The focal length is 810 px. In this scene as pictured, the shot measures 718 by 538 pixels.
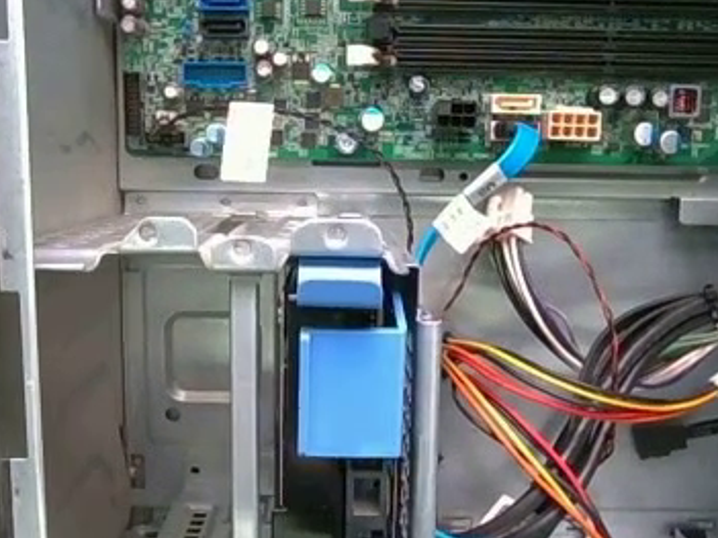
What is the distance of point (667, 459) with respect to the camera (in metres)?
0.329

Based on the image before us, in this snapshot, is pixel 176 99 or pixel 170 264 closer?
pixel 176 99

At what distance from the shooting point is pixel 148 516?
1.035 feet

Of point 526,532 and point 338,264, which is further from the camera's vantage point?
point 526,532

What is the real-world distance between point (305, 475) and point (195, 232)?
5.5cm

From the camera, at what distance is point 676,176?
1.008 feet

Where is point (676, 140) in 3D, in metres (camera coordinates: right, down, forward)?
(0.111, -0.045, 0.287)

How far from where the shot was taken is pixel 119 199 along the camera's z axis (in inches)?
11.56

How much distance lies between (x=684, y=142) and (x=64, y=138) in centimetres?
21.3

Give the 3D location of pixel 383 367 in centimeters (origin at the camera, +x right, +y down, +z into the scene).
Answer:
(0.5, 1.9, 16.0)

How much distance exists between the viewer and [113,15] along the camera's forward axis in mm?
276

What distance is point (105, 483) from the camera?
0.273 meters

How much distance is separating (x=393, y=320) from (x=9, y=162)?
7.8 centimetres

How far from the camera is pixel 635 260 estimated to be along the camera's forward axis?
0.312 meters

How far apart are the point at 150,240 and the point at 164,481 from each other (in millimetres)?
193

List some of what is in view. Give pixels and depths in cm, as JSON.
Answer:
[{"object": "disk", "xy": [352, 369], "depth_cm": 15.9}]

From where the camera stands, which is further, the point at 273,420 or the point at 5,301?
the point at 273,420

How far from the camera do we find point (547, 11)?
28.2cm
